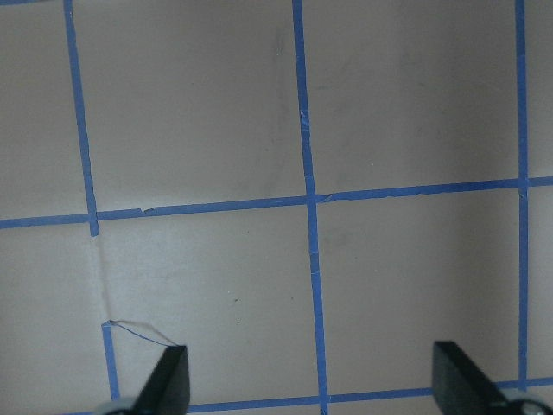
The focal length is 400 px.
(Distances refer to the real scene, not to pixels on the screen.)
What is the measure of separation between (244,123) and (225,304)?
20.8 cm

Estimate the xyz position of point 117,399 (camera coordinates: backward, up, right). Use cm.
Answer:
(-47.6, -23.2, -19.6)

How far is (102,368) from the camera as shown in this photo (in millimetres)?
471

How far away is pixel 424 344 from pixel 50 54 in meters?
0.53

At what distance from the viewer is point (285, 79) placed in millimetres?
432

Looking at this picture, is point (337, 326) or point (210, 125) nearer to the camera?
point (210, 125)

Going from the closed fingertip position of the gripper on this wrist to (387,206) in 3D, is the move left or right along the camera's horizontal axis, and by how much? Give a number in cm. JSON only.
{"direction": "right", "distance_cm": 10.8}

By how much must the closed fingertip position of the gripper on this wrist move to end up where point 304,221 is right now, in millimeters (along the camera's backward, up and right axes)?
(-292, 41, 15)

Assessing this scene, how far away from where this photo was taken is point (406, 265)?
45.8cm

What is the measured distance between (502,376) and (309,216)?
0.30m

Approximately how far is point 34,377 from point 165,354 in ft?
1.47

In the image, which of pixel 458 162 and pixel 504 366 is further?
pixel 504 366

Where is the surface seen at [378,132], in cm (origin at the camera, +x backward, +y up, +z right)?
(-44.0, 7.9, 10.7)

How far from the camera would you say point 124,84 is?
0.43 m

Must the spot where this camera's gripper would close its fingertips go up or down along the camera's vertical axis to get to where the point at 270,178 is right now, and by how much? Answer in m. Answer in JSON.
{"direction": "up", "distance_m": 0.089}

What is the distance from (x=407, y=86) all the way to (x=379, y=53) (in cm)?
4.7

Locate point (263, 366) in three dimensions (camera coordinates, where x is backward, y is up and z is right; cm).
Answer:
(-47.2, -19.1, -2.2)

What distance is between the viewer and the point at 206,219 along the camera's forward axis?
1.479ft

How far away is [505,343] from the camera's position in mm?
470

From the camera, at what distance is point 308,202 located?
17.68 inches

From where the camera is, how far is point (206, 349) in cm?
46.9

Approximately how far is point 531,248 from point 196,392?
1.398 ft

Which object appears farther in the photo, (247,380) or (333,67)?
(247,380)

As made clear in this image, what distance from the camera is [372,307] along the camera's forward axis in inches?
18.27

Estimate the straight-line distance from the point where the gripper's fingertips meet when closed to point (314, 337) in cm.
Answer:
32.4
